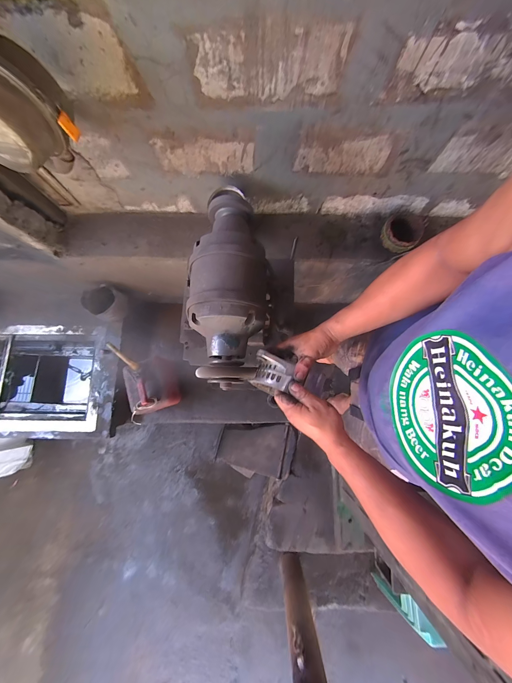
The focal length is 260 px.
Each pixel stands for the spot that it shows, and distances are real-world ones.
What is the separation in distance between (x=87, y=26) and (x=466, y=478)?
942 millimetres

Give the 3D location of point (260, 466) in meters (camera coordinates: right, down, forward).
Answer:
(0.025, 0.762, 1.562)

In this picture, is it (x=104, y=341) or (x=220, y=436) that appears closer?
(x=104, y=341)

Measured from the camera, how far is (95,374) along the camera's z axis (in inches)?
54.07

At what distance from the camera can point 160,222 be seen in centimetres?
102.2

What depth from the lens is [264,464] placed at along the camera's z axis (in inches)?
60.53

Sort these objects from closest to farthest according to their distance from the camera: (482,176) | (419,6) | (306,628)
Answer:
1. (419,6)
2. (482,176)
3. (306,628)

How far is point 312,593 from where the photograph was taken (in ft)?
6.027

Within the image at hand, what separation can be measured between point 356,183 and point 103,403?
1505 millimetres

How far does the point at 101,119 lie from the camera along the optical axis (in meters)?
0.672

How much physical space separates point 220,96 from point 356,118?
1.215 ft

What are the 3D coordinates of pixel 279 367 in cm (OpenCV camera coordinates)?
(4.6, 5.2, 50.4)

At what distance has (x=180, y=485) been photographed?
221.6cm

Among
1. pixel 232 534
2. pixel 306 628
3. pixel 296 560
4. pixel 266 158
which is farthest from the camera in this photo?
pixel 232 534

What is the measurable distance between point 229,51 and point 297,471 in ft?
5.160

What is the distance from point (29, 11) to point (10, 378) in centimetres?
163.2

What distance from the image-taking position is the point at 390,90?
642 mm

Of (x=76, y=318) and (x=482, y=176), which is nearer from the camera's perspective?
(x=482, y=176)

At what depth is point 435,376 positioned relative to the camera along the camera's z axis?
0.303 meters

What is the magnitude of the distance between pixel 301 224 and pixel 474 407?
0.954 meters

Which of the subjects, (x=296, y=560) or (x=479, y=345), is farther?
(x=296, y=560)

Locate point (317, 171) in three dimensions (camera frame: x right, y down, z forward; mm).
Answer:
(205, -564, 851)

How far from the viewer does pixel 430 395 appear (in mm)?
311
